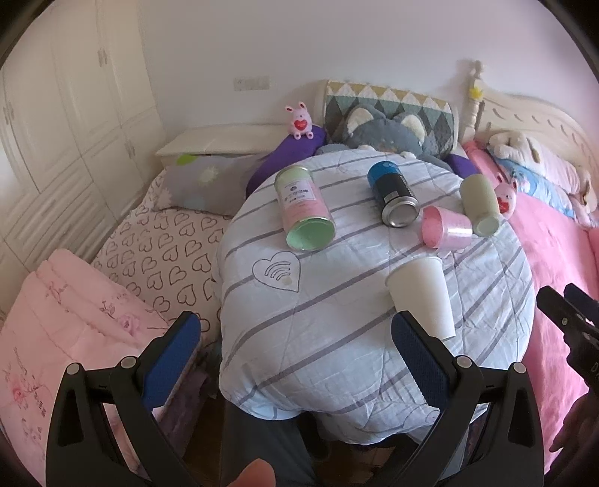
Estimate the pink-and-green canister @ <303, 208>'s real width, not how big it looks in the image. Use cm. 5.7 cm.
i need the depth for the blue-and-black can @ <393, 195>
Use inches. 12.2 in.
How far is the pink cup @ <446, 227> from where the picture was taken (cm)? 26.0 cm.
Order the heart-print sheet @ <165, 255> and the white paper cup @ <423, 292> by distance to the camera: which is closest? The white paper cup.
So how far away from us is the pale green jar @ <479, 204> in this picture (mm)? 297 mm.
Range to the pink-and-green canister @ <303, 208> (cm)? 28.3 cm.
